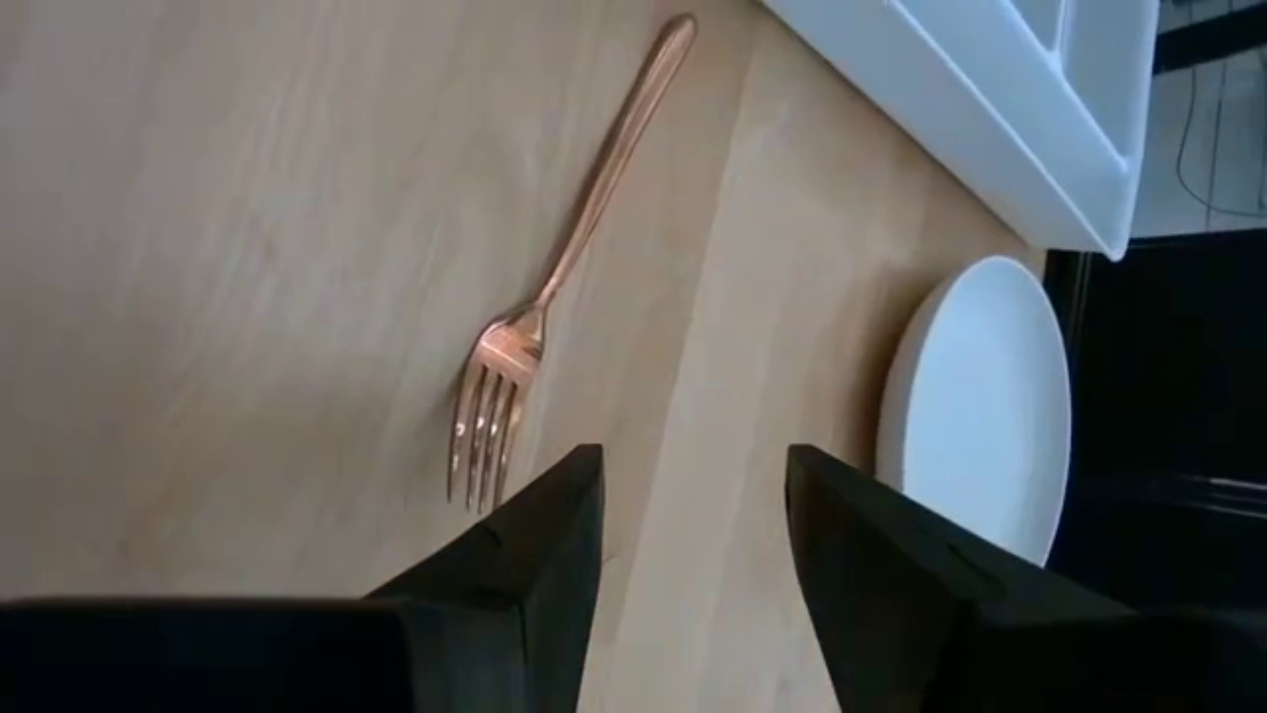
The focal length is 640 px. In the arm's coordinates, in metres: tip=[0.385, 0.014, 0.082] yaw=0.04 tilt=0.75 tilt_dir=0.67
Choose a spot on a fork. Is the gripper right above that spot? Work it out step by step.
Fork: pixel (509, 347)
Where the gripper would land: (484, 439)
Offset right in the picture: about 0.006 m
Offset up in the picture: about 0.027 m
Picture right, in the arm's axes = (cos(yaw), sin(yaw)) = (cos(0.04), sin(0.04)) = (0.999, 0.040)
Picture up, in the arm's axes = (-sin(yaw), cos(yaw)) = (-0.040, 0.999)
Move = offset right * picture right + offset up * picture up = 0.006 * (0.999, 0.040) + 0.027 * (-0.040, 0.999) = (0.005, 0.027) m
Goal = tip + move = (0.385, 0.014) + (0.005, 0.027) = (0.390, 0.041) m
Distance to move = sqrt(0.005^2 + 0.027^2) = 0.027 m
Lined up (within 0.02 m)? 0.027 >= 0.02, so no
